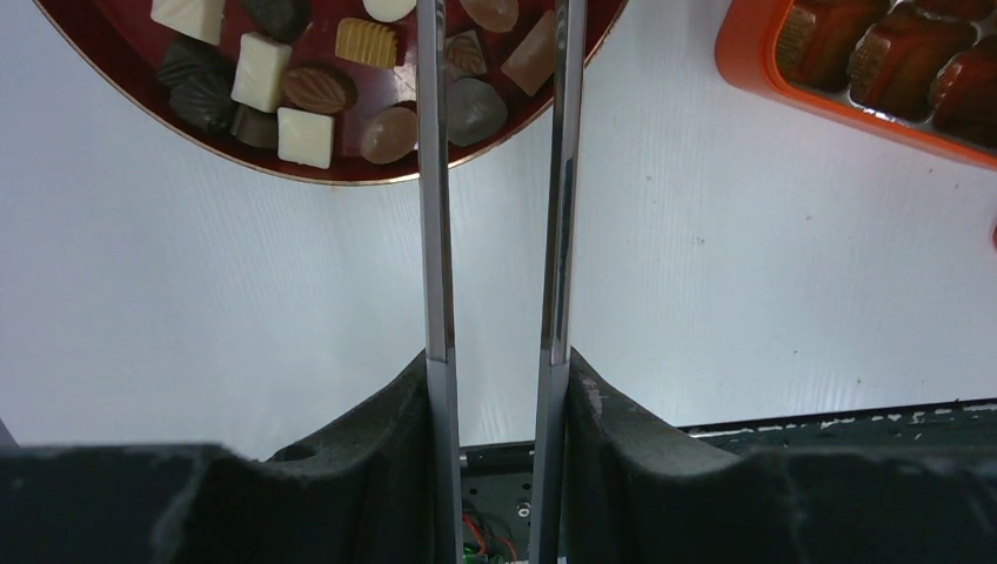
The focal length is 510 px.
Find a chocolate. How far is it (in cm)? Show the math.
Location: (475, 106)
Opposite edges: (477, 80), (477, 142)
Size in pixels = 142 - 80 = 62 px
True size ≈ 3.0 cm
Depth = focal length * true size / size in pixels = 510 * 3.0 / 62 = 24.7 cm
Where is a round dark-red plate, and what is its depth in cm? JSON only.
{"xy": [119, 40], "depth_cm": 25.4}
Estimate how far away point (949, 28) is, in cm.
22.4
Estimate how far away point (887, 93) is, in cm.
22.8
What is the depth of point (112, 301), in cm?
32.7
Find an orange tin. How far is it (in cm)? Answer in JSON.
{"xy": [756, 44], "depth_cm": 22.0}
